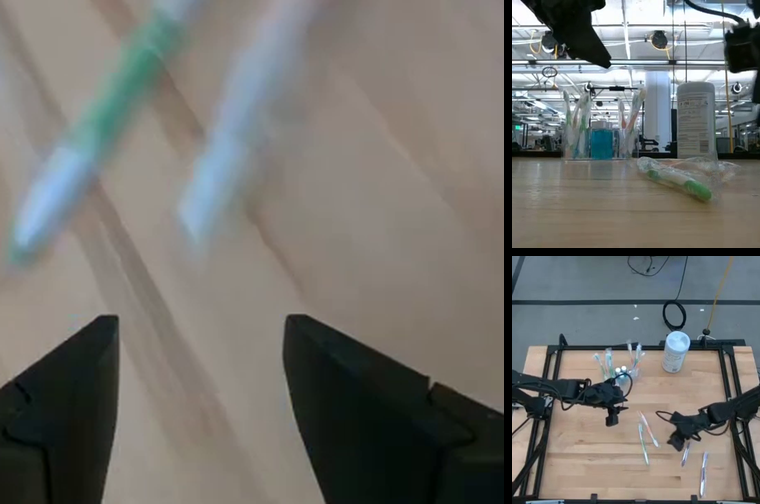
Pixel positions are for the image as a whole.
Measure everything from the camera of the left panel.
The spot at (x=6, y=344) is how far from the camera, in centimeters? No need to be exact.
The spot at (x=6, y=344) sits about 23 cm away.

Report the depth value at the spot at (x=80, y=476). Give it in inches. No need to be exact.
About 3 in from the camera.

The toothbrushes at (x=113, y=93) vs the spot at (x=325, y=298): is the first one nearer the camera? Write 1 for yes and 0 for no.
0

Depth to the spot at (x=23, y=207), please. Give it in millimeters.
The depth is 223 mm.

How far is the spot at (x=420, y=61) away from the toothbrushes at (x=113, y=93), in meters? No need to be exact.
The distance is about 0.11 m.

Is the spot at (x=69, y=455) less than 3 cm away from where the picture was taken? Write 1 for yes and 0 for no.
0

